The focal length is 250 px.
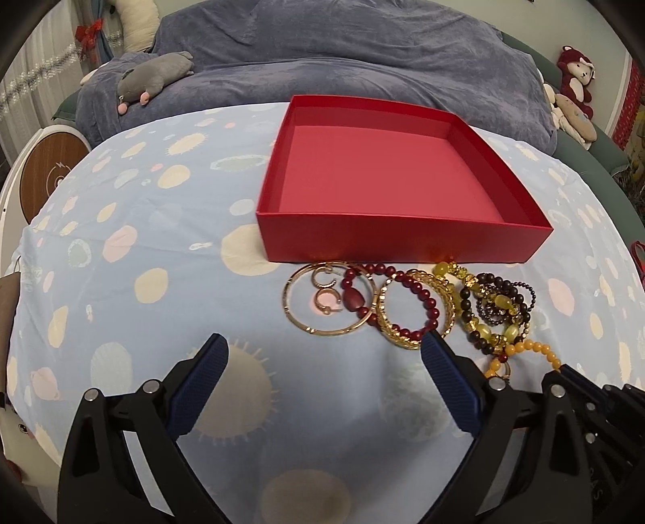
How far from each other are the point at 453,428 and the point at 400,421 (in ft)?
0.124

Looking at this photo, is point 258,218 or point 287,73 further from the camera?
point 287,73

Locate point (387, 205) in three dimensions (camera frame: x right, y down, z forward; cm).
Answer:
(6.0, -5.2, 22.0)

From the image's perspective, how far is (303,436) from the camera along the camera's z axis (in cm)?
11.3

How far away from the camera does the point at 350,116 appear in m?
0.306

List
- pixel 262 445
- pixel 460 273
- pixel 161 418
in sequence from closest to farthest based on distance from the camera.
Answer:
1. pixel 161 418
2. pixel 262 445
3. pixel 460 273

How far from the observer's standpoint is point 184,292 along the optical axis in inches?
6.43

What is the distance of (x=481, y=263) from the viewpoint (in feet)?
0.604

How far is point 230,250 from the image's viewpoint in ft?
0.611

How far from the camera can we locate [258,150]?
27.7 centimetres

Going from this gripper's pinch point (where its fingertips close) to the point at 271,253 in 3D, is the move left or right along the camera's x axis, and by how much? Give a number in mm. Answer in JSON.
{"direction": "left", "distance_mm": 35}

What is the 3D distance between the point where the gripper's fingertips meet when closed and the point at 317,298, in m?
0.035

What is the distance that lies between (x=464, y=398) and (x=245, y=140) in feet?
1.143

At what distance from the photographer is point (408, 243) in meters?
0.162

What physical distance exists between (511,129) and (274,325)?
1152 mm

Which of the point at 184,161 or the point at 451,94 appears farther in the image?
the point at 451,94

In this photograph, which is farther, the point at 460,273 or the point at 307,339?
the point at 460,273

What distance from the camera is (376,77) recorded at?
27.37 inches

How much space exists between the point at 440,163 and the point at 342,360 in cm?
26.6

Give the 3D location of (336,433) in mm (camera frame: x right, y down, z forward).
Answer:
(8, 96, 115)

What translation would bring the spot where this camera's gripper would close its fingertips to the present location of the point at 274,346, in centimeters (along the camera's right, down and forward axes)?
(-2.9, 1.7, 1.4)

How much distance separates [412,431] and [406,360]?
46mm

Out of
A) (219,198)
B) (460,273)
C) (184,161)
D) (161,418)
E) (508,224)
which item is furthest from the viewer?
(184,161)

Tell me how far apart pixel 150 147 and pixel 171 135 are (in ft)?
0.140

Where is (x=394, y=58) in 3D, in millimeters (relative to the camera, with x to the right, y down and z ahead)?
(333, -947, 832)

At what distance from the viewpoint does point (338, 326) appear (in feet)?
0.506

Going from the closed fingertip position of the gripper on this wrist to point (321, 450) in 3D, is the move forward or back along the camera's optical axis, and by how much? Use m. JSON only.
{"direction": "back", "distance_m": 0.022}
